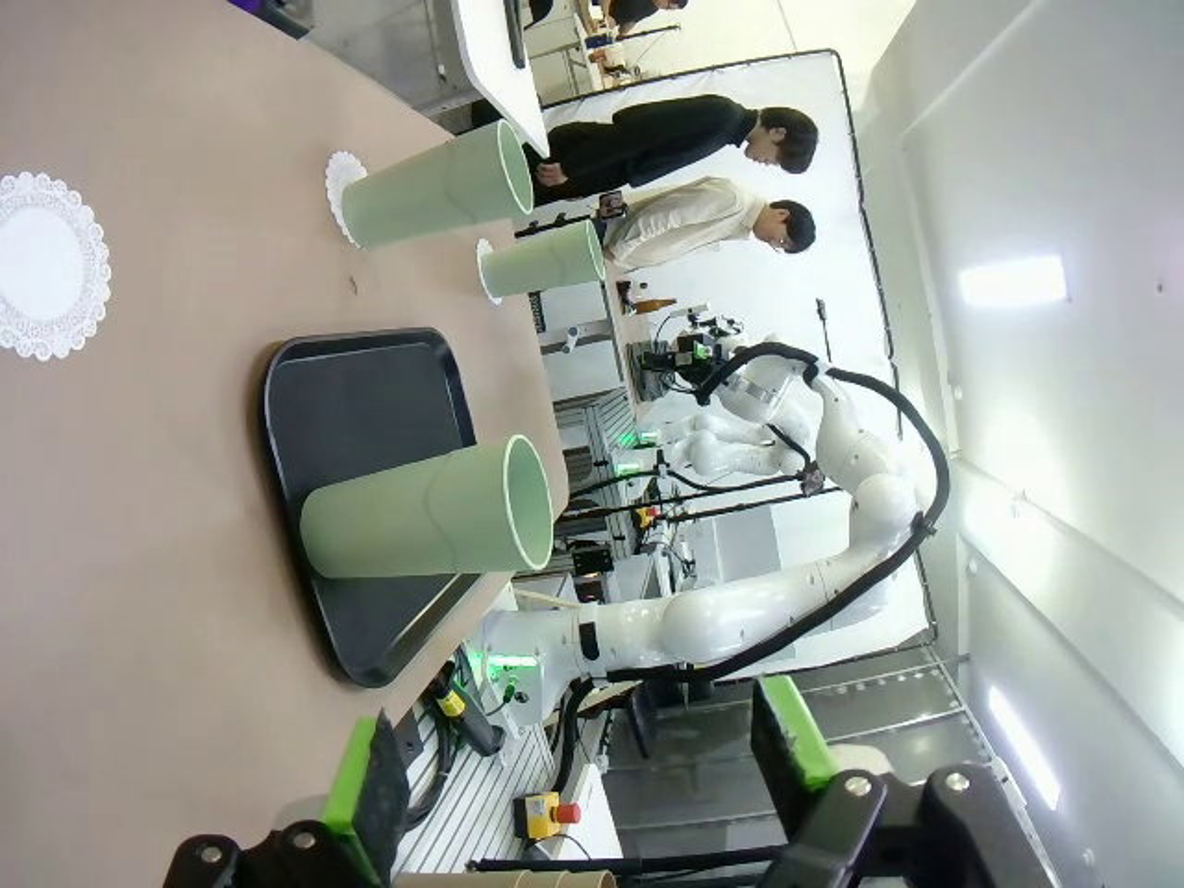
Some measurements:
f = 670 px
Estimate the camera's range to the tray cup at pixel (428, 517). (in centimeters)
39.3cm
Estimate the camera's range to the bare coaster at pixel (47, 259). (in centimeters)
23.7cm
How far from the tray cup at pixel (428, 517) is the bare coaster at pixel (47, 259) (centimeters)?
25.9cm
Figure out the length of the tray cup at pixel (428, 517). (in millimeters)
170mm
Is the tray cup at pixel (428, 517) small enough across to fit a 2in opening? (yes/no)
no
